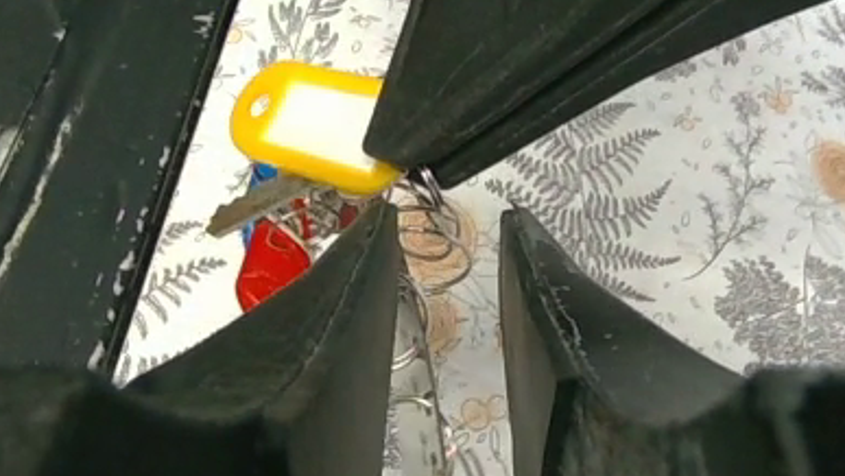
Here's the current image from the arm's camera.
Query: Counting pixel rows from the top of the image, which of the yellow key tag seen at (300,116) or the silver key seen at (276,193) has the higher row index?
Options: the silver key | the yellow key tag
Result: the silver key
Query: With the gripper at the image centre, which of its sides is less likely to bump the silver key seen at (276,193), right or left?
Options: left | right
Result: right
